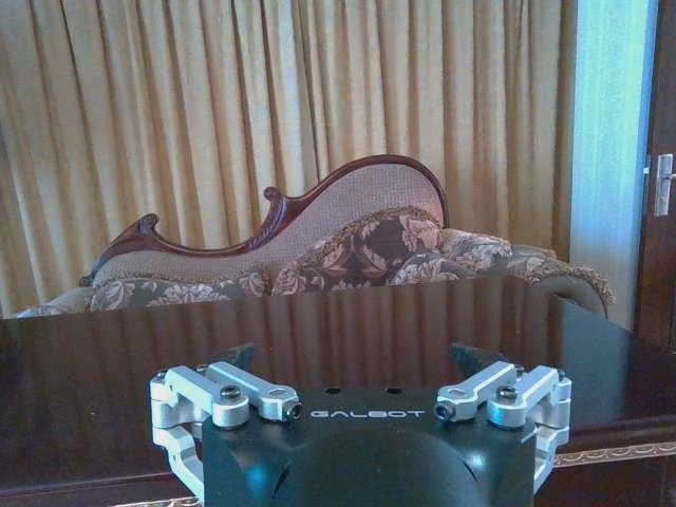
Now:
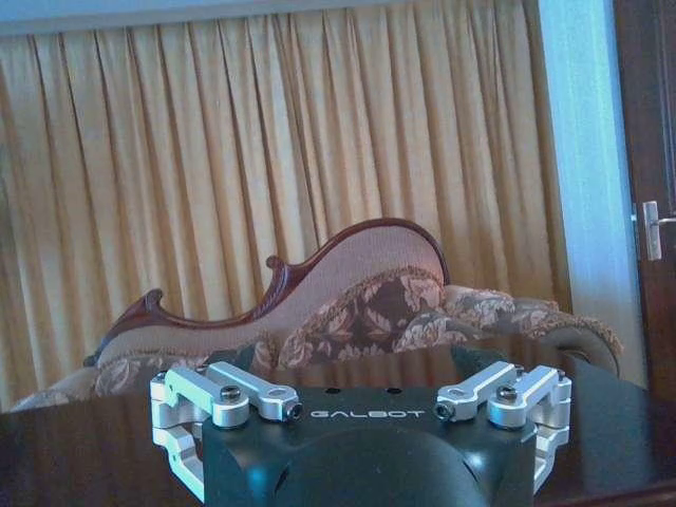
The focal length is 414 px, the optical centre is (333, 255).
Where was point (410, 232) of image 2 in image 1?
[413, 171]
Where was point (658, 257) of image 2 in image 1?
[664, 213]
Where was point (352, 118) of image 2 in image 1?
[362, 45]
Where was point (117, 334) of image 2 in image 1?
[112, 256]
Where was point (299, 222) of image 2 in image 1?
[300, 154]
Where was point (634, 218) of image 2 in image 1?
[646, 171]
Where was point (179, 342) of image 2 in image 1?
[174, 268]
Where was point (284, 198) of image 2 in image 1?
[286, 128]
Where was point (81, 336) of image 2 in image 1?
[79, 257]
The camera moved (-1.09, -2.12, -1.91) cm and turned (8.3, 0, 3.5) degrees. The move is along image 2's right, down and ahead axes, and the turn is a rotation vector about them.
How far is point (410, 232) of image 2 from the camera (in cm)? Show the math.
Same point in image 1: (413, 171)
Lens distortion: small
Without the rotation = (413, 171) rotated by (-8.3, 0, -3.5) degrees = (408, 227)
Disparity in y = 227 - 232 = -5 px, too small to triangulate
Depth by eye: about 197.3 cm
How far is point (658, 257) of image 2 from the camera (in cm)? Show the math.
Same point in image 1: (664, 213)
Lens distortion: small
Without the rotation = (664, 213) rotated by (-8.3, 0, -3.5) degrees = (660, 253)
Disparity in y = 253 - 257 = -4 px, too small to triangulate
Depth by eye: about 165.4 cm
